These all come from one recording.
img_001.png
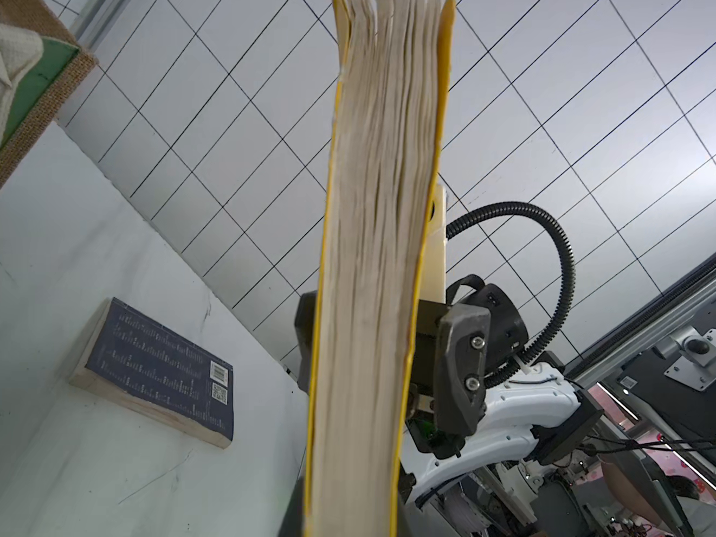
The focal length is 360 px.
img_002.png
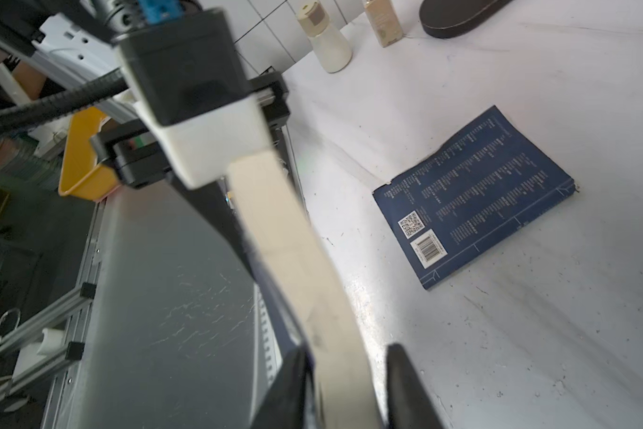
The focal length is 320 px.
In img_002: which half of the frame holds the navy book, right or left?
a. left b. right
b.
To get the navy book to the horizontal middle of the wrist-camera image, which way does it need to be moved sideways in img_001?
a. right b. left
a.
